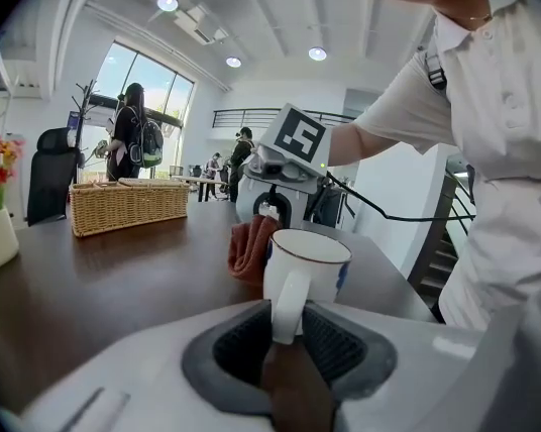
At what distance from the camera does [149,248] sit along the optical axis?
241 mm

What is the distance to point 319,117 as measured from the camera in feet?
14.416

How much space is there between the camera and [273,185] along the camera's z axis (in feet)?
0.685

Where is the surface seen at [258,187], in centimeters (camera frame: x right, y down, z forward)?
(-1.6, -3.9, 20.2)

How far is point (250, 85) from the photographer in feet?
16.499

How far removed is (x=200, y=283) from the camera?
19.1 centimetres

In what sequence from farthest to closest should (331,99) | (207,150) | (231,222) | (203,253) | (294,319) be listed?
(207,150), (331,99), (231,222), (203,253), (294,319)

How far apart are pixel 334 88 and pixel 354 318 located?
20.254 ft

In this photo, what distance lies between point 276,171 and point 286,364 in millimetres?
210

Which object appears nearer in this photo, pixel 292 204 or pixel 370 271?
pixel 292 204

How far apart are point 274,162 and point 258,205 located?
60 mm

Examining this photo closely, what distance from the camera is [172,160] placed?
5.135 meters

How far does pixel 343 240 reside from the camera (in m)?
0.498

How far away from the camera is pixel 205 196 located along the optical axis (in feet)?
10.009

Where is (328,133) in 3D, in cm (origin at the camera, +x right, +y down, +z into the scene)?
(7.5, -11.1, 18.1)

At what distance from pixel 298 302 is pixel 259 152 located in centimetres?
17.0

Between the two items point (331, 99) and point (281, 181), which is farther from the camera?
point (331, 99)

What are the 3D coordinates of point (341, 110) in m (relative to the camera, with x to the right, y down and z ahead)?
(2.224, -3.473, 4.078)

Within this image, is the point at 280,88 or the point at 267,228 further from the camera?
the point at 280,88

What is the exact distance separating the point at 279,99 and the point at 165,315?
6.356 metres

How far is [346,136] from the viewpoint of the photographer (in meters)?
0.283

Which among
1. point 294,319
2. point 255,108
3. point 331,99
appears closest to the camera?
point 294,319

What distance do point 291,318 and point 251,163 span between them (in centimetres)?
18.1
